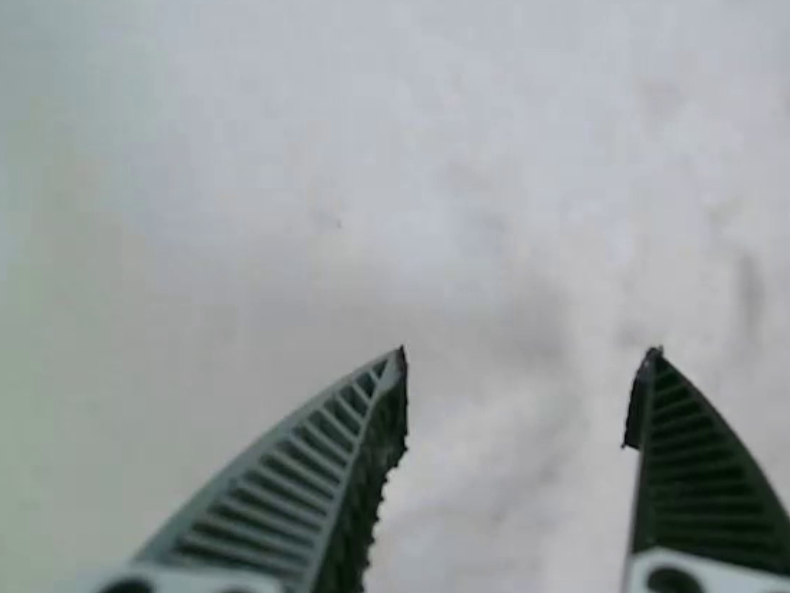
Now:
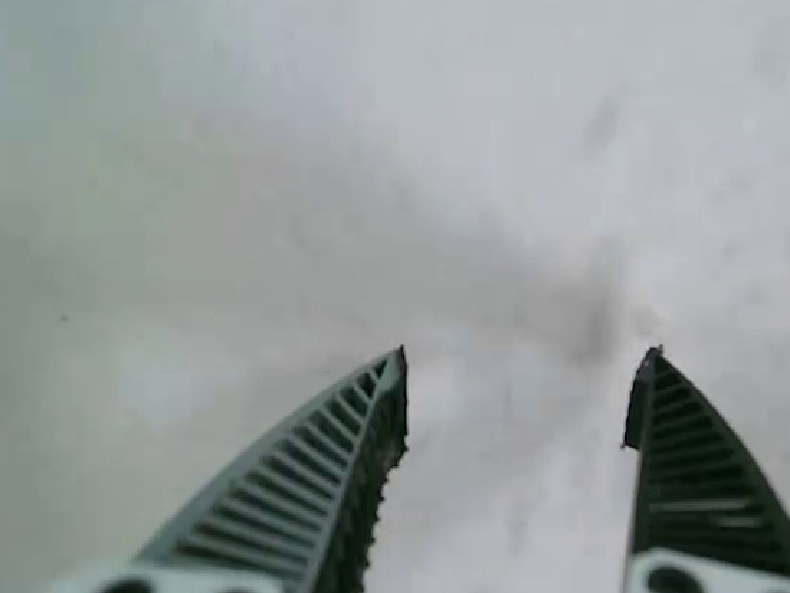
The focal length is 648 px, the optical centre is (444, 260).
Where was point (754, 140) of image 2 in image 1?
[352, 274]
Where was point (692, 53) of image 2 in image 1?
[274, 227]
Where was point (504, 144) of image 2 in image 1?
[163, 343]
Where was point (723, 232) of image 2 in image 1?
[361, 353]
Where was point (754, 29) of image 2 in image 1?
[312, 192]
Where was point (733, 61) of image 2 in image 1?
[307, 221]
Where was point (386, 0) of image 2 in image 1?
[34, 268]
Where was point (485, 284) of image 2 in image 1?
[194, 457]
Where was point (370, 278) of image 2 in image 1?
[104, 482]
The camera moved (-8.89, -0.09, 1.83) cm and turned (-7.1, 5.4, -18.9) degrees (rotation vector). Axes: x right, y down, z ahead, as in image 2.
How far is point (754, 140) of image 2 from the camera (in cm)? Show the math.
In image 1: (352, 274)
Lens distortion: small
With the camera's turn undone = (352, 274) rotated by (7.1, -5.4, 18.9) degrees = (302, 153)
Shift in x = 302 - 754 = -452 px
Pixels from centre = 302 - 444 = -142 px
Depth = (focal length * move right - pixels from centre * move ahead) / shift = (648 * (-8.89) - (-142) * 1.83) / (-452) = (-5760.72 - (-259.86)) / (-452) = -5500.86 / (-452) = 12.2 cm
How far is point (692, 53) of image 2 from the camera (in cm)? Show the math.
In image 1: (274, 227)
Lens distortion: small
With the camera's turn undone = (274, 227) rotated by (7.1, -5.4, 18.9) degrees = (238, 78)
Shift in x = 238 - 692 = -454 px
Pixels from centre = 238 - 444 = -206 px
Depth = (focal length * move right - pixels from centre * move ahead) / shift = (648 * (-8.89) - (-206) * 1.83) / (-454) = (-5760.72 - (-376.98)) / (-454) = -5383.74 / (-454) = 11.9 cm
